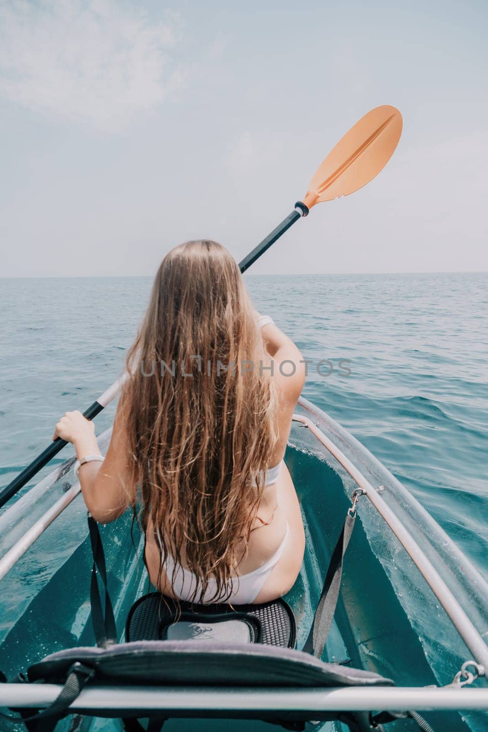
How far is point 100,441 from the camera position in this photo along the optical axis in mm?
2500

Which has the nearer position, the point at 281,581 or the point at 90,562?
the point at 281,581

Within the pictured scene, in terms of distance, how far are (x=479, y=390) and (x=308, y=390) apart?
247 centimetres

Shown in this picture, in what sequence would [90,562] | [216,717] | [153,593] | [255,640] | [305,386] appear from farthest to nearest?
[305,386] > [90,562] > [153,593] > [255,640] > [216,717]

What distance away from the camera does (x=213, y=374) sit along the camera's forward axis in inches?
47.1

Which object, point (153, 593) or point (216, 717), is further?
point (153, 593)

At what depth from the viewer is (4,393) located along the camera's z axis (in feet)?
19.3

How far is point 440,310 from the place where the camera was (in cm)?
1467

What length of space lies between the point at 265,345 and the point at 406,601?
1.10 metres

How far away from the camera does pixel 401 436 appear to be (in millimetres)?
4152

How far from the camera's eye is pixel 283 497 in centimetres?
166

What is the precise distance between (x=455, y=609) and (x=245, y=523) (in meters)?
0.71

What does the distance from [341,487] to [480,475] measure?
2.05m

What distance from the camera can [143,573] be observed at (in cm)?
210

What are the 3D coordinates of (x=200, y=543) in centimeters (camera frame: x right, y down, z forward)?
(-14, 55, 121)

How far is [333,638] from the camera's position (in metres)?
1.76

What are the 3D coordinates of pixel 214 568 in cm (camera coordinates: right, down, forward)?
(-9, 64, 122)

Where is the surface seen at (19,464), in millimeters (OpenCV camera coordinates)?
(-2158, 949, 3732)

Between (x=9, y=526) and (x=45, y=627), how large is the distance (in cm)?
42

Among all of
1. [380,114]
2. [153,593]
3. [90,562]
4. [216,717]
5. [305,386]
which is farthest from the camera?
[305,386]

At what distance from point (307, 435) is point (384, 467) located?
0.77m

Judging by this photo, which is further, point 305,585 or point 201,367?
point 305,585

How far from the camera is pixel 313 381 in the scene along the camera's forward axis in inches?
238
